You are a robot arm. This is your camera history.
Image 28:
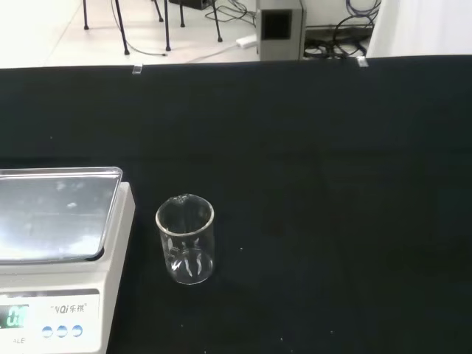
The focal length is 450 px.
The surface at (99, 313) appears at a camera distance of 49.2 cm.
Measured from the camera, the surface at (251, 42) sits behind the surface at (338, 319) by 198.4 cm.
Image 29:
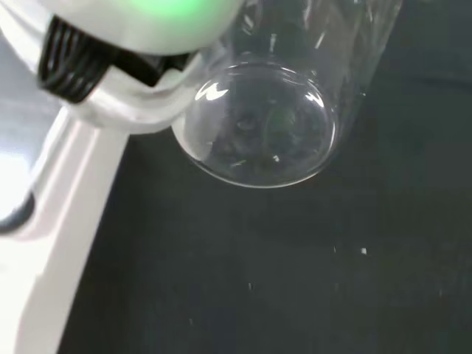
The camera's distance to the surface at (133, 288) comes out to 23.3 cm.
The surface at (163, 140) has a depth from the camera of 31.2 cm.
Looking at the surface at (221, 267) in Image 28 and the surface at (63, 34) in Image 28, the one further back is the surface at (63, 34) in Image 28.
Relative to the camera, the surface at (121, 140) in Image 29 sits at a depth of 27.7 cm.
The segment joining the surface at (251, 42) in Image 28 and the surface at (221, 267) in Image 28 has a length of 211.5 cm.
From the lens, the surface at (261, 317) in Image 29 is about 23.0 cm away.
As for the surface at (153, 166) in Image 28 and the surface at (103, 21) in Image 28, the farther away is the surface at (103, 21) in Image 28.
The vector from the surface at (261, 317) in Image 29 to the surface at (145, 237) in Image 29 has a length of 7.8 cm.
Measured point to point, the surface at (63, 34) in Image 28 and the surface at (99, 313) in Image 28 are 255.1 cm apart.
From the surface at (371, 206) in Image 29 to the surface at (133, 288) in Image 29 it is 15.7 cm.
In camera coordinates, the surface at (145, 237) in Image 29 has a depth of 25.5 cm.
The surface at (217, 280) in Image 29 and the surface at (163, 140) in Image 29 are 11.4 cm apart.
